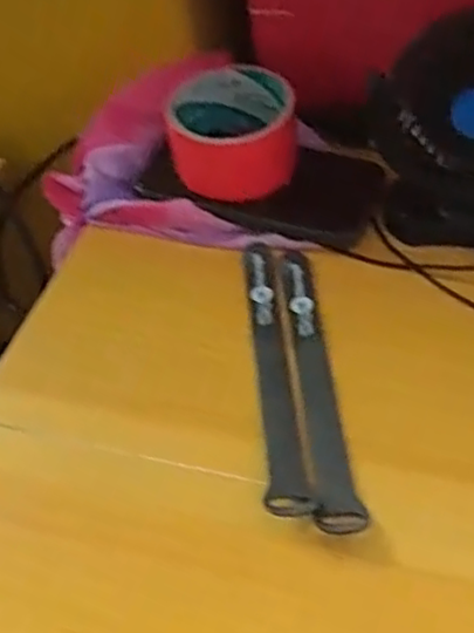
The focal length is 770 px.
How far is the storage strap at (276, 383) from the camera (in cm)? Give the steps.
Edges: (246, 248), (293, 518)
Actual size ≈ 15.7 cm
Apparent size = √((293 - 246)² + (518 - 248)²) = 274 px
Distance from the camera = focal length × actual size / apparent size = 770 × 15.7 / 274 = 44.1 cm
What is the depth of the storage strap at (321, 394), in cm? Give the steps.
Edges: (283, 253), (348, 535)
Actual size ≈ 16.3 cm
Apparent size = √((348 - 283)² + (535 - 253)²) = 289 px
Distance from the camera = focal length × actual size / apparent size = 770 × 16.3 / 289 = 43.4 cm
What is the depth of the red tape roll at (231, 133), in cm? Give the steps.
Edges: (232, 64), (232, 202)
Actual size ≈ 9.3 cm
Apparent size = 202 - 64 = 138 px
Distance from the camera = focal length × actual size / apparent size = 770 × 9.3 / 138 = 51.9 cm
